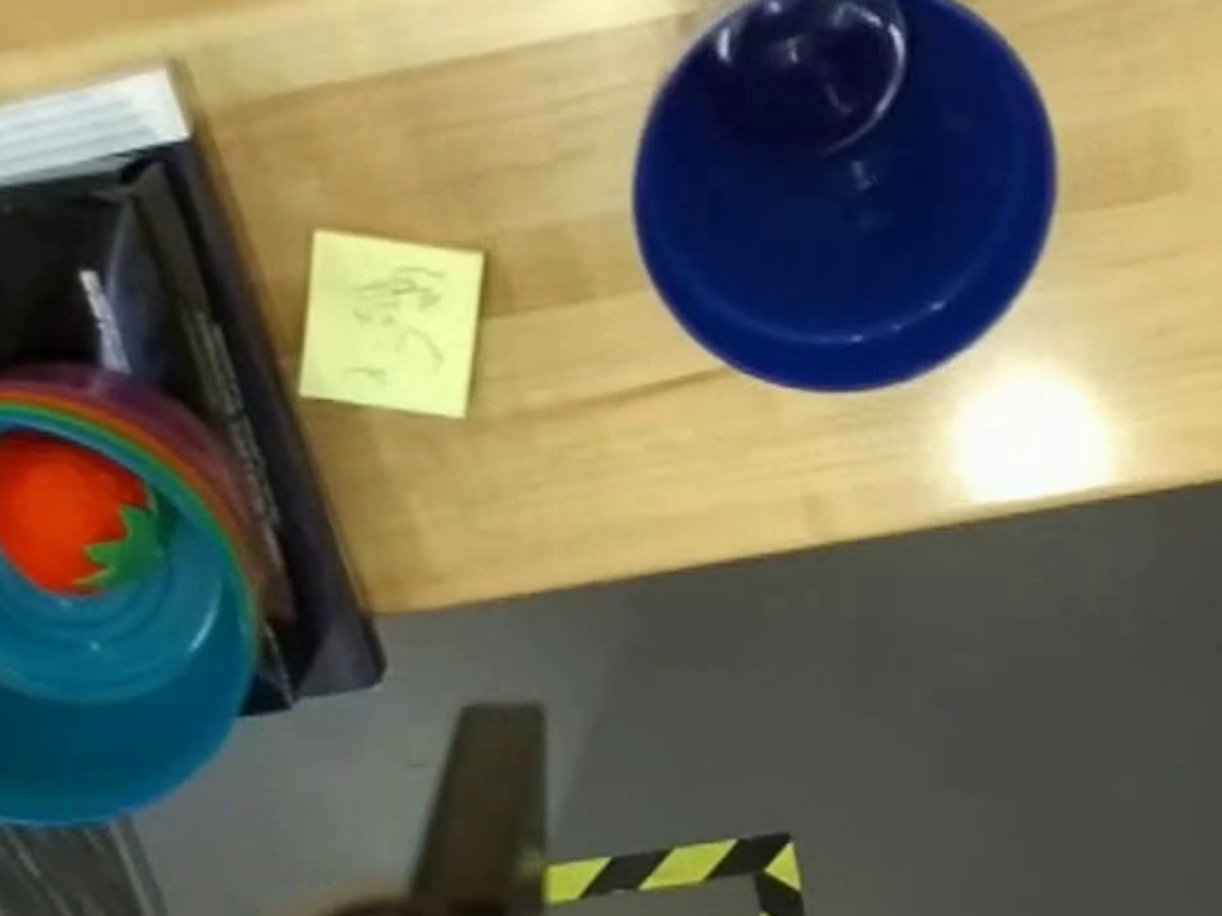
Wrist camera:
Question: Work out how far the stacked bowls at <17, 734> is from the camera's viewpoint. Give it in centimetres. Return JSON.
Answer: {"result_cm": 48.0}

Question: How wide is the sticky note at <391, 323> where the fingers would close on it in centimetres? Return JSON.
Answer: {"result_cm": 5.2}

Question: Estimate how far from the lens the dark blue cup at <846, 183> is. Give it in centimetres. Return JSON.
Answer: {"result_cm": 47.4}

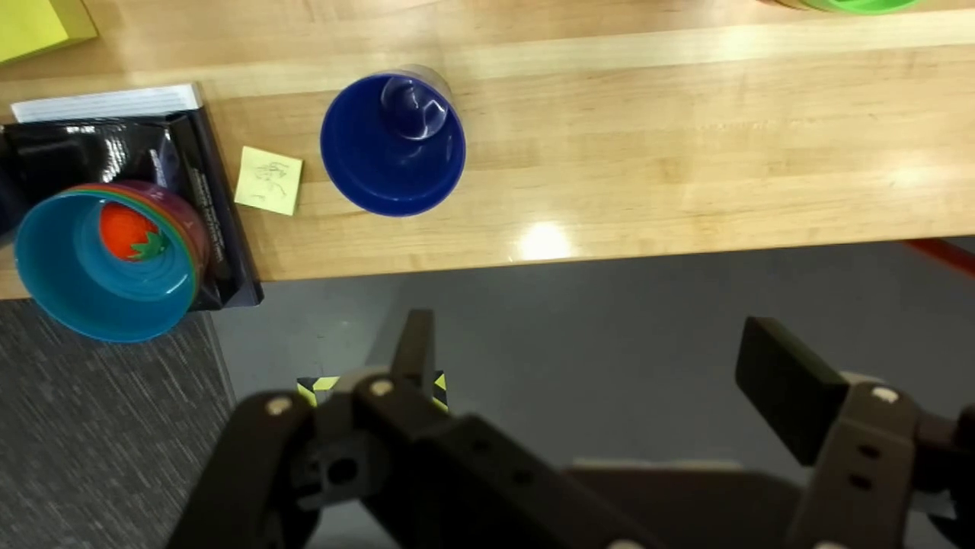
Question: Work out how far the toy tomato at <126, 233> is from the camera's viewpoint. Give it in centimetres. Return JSON.
Answer: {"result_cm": 39.4}

Question: Estimate how far from the lens the sticky note at <269, 180> is. Give it in centimetres. Return JSON.
Answer: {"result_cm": 49.3}

